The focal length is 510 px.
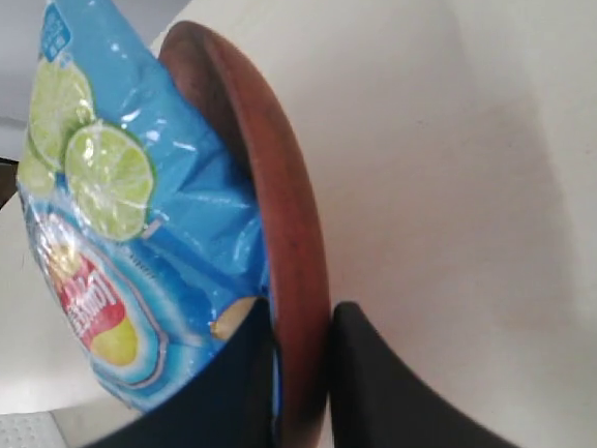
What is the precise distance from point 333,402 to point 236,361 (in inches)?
1.28

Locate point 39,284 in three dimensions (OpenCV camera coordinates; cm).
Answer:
(-19.7, 4.6, 39.0)

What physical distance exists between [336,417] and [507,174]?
79 mm

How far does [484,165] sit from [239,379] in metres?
0.096

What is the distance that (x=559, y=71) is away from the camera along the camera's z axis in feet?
0.436

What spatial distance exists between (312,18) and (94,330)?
141 millimetres

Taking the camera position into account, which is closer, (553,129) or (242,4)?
(553,129)

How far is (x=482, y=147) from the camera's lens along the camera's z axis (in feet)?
0.476

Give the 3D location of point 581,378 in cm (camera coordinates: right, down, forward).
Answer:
(6.5, 3.5, 12.0)

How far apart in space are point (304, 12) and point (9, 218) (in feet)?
1.247

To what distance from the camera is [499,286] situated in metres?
0.137

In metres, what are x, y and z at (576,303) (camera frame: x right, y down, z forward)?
(0.066, 0.019, 0.123)

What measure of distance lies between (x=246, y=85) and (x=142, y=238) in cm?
4.7

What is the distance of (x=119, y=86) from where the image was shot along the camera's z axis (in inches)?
4.88

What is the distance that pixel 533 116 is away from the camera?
136 millimetres

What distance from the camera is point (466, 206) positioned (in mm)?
147

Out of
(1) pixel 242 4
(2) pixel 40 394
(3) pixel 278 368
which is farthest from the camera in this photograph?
(2) pixel 40 394

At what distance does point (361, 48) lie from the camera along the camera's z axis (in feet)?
0.598

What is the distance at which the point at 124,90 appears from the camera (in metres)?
0.124

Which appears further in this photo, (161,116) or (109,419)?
(109,419)

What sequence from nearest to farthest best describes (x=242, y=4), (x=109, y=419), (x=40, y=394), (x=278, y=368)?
(x=278, y=368)
(x=242, y=4)
(x=109, y=419)
(x=40, y=394)

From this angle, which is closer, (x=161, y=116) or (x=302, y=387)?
(x=302, y=387)

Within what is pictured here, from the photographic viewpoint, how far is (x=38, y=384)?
1.217 ft
